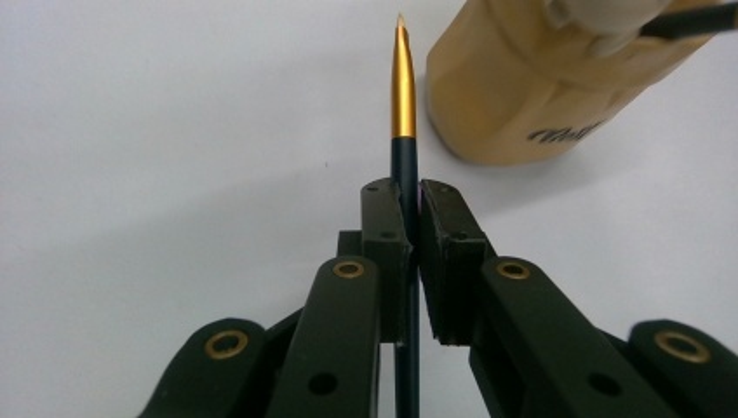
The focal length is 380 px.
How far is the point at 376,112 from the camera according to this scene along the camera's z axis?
0.180 m

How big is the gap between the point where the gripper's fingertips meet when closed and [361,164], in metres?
0.062

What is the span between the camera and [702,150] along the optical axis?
0.685ft

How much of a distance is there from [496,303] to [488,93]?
0.100m

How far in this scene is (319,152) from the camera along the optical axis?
16.6 cm

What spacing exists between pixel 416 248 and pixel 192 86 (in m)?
0.134

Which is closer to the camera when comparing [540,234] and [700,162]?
[540,234]

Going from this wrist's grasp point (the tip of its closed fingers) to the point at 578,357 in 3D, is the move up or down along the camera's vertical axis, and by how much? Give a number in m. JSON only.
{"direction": "down", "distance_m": 0.019}

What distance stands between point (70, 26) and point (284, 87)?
98 millimetres

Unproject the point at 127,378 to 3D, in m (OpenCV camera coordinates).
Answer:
(-0.079, 0.056, 0.123)

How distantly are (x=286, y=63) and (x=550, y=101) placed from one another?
119 mm

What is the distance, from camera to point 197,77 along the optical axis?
0.170m

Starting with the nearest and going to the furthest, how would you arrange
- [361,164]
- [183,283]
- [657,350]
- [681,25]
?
[657,350] → [681,25] → [183,283] → [361,164]

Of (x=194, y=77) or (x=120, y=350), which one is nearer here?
(x=120, y=350)

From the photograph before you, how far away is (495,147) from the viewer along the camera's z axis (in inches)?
6.19

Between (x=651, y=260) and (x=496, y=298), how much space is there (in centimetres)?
15.6

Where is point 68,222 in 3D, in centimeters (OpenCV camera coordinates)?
(-11.1, 0.5, 13.8)

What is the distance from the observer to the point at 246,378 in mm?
52

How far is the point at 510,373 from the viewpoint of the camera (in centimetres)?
6.8

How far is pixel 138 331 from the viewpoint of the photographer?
12.9 cm

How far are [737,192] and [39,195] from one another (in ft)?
1.070

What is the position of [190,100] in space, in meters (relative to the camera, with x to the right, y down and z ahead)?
(-0.078, -0.048, 0.165)

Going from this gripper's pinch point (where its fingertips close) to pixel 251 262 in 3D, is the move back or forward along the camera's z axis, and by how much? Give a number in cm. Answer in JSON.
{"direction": "forward", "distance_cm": 3.2}

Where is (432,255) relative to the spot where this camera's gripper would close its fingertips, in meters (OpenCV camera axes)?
(0.004, 0.008, -0.029)

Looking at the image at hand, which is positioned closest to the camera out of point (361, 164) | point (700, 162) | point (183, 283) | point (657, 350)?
point (657, 350)

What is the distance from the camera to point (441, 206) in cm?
8.9

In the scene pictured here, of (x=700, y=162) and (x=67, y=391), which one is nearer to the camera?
(x=67, y=391)
